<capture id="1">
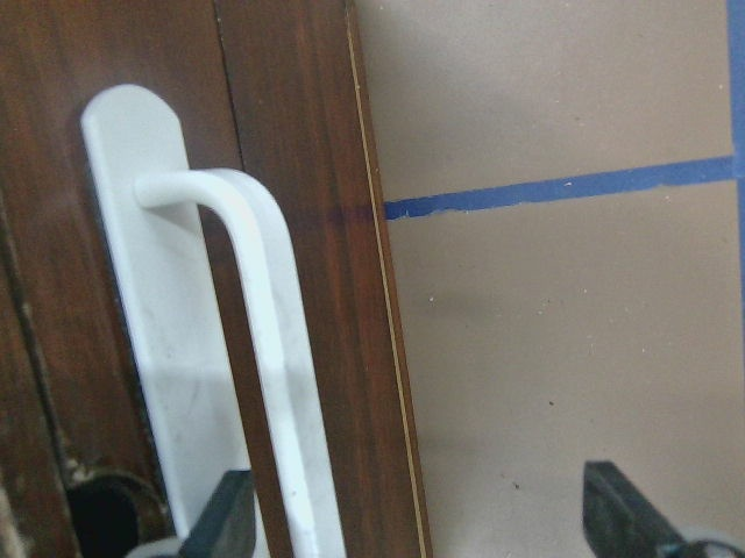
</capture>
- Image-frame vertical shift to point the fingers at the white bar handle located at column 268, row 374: up
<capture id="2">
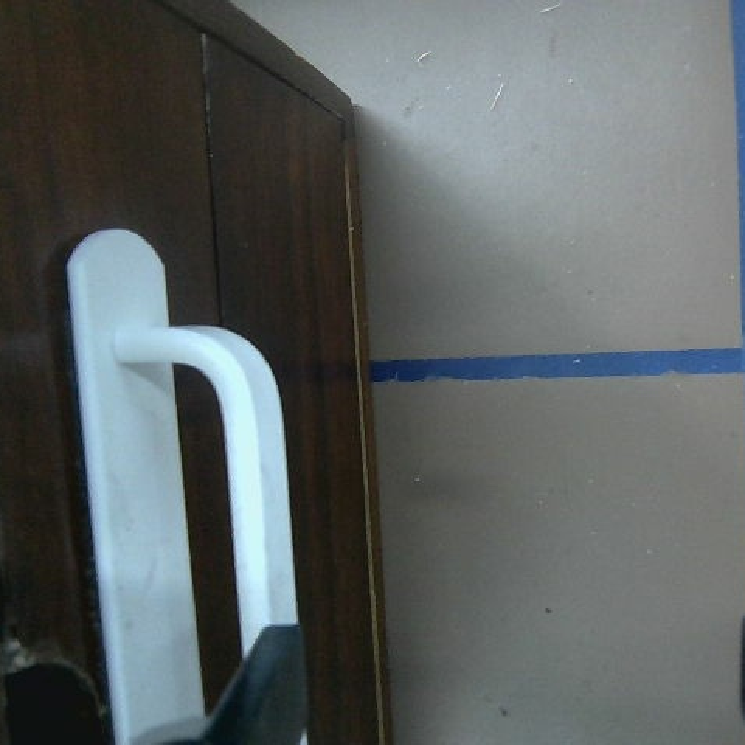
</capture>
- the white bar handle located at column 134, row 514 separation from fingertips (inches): 3
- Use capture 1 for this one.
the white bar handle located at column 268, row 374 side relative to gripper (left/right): left
